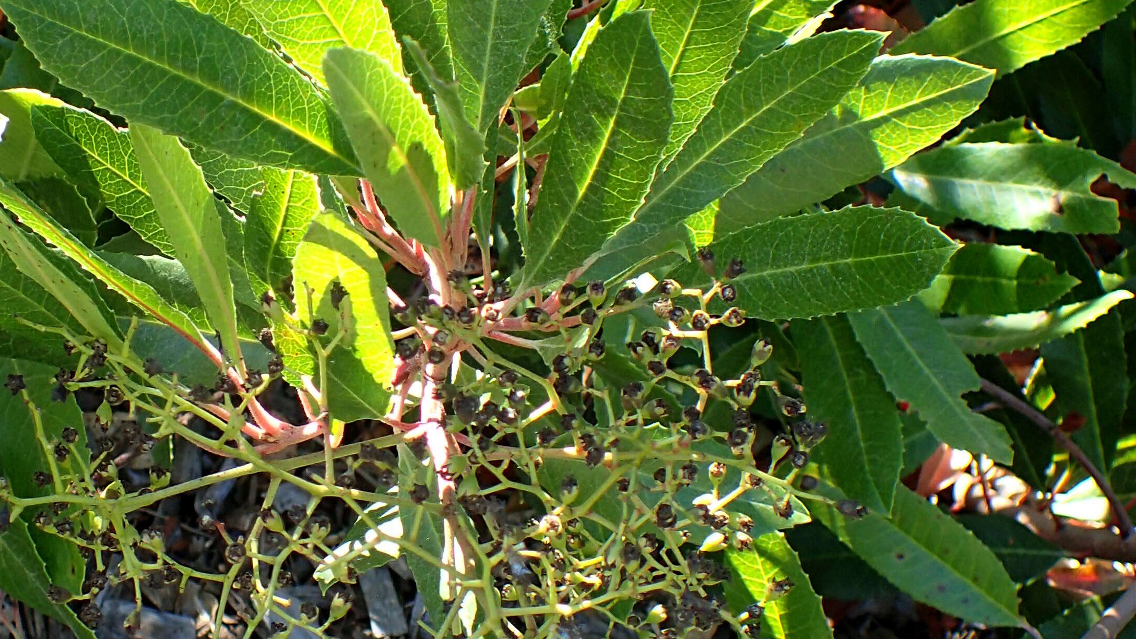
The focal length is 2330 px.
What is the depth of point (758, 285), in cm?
49.5
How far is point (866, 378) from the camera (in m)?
0.593
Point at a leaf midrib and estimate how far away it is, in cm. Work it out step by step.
Pixel: (200, 80)
Edges: (39, 14), (353, 162)
Apparent size = √((353 − 39)² + (162 − 14)²) = 347 px
True size ≈ 6.3 cm
Distance = focal length × true size ÷ apparent size = 2330 × 6.3 ÷ 347 = 42.3 cm
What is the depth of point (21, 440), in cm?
52.9
